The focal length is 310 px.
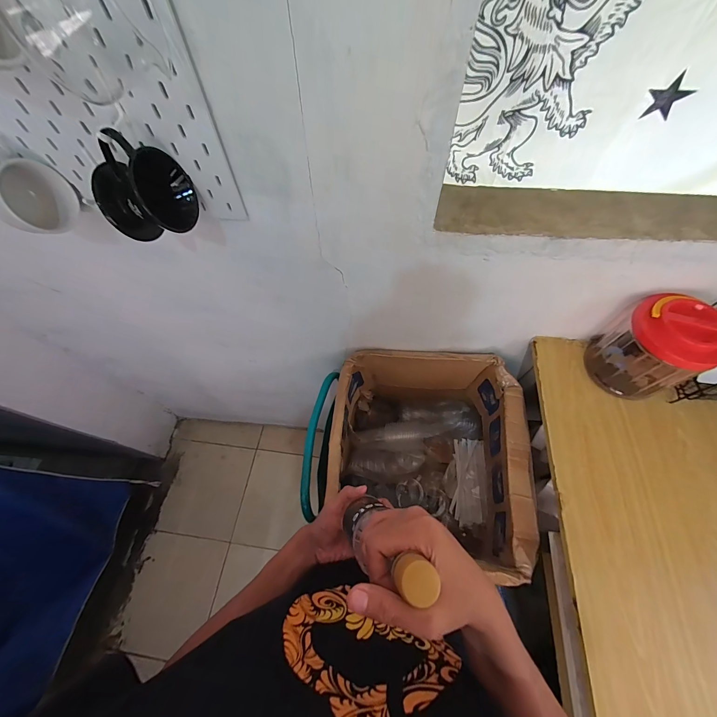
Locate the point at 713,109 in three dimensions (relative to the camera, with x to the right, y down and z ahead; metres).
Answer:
(0.554, -0.388, 0.482)

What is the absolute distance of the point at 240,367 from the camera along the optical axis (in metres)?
1.349

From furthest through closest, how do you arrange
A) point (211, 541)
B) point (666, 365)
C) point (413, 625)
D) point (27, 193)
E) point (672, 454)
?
point (211, 541), point (672, 454), point (666, 365), point (27, 193), point (413, 625)

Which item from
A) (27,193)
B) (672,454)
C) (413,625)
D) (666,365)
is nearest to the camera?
(413,625)

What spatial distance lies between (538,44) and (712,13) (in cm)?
21.0

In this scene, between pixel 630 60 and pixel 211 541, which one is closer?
pixel 630 60

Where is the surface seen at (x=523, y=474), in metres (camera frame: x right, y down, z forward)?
(0.340, 0.239, 0.640)

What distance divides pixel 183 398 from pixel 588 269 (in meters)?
1.394

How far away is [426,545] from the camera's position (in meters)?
0.244

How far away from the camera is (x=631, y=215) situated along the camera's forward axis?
48.9 cm

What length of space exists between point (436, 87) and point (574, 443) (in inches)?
24.56

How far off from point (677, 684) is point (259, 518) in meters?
1.337

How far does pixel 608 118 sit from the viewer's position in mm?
522

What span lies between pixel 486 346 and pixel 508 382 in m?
0.098

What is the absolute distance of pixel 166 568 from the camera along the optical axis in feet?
4.180

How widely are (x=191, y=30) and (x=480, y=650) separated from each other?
0.635 metres

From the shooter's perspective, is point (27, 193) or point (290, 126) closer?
point (290, 126)

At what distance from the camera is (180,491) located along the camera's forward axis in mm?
1415

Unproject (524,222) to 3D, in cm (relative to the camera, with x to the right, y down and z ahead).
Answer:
(26.1, -21.3, 48.6)

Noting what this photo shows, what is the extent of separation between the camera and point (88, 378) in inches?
39.94

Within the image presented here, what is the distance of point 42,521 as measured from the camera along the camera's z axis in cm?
86.1

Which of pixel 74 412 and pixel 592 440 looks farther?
pixel 74 412

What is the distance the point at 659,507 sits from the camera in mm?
533
